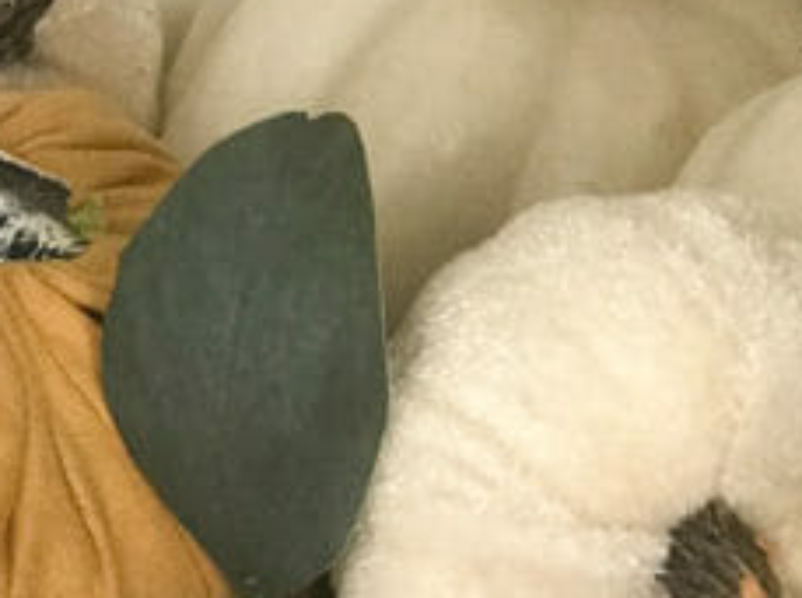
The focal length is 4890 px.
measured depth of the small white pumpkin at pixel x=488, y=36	0.705 metres
